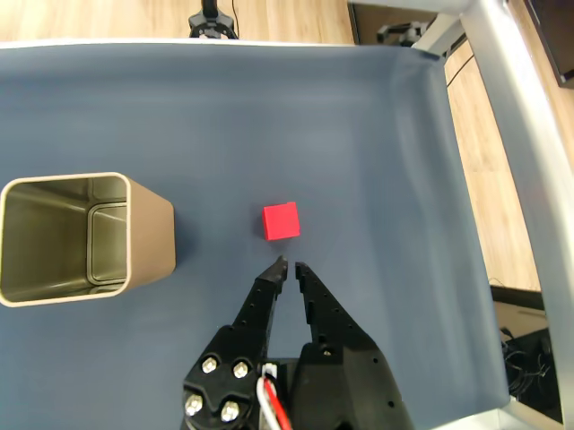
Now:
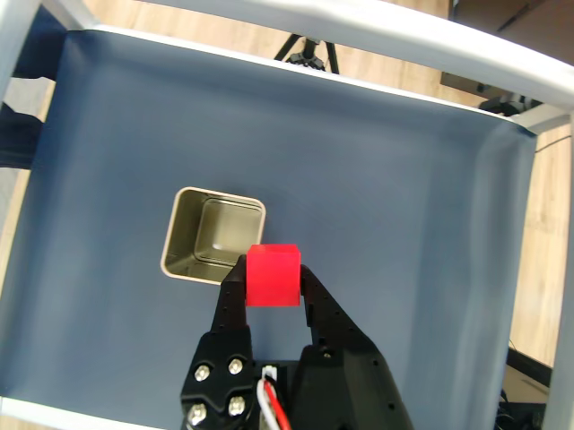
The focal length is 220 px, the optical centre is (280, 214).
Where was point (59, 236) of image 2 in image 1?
out of view
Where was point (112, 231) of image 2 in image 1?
out of view
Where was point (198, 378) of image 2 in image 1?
on the gripper
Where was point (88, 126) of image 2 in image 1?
out of view
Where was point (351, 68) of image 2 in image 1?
hidden
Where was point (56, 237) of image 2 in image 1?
out of view
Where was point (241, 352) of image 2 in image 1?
on the gripper
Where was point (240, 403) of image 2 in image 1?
on the gripper
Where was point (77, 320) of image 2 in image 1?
out of view
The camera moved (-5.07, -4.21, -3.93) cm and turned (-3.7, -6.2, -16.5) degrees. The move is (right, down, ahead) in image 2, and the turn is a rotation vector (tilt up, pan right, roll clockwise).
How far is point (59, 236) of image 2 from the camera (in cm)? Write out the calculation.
Match in image 1: out of view, so can't triangulate
Depth by eye ~ 24.8 cm
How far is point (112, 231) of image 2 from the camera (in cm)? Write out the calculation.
Match in image 1: out of view, so can't triangulate
Depth by eye ~ 24.9 cm
